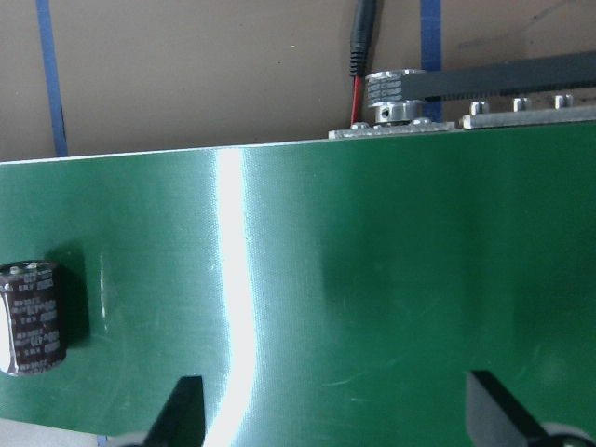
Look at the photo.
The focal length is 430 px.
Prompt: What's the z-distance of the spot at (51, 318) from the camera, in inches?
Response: 8.6

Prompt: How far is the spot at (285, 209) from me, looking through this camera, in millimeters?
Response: 189

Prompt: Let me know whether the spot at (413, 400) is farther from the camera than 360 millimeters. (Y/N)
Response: N

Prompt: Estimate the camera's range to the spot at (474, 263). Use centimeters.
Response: 17.0

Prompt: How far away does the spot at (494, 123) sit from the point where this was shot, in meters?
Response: 0.159

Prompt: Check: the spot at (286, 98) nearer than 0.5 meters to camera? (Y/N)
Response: Y

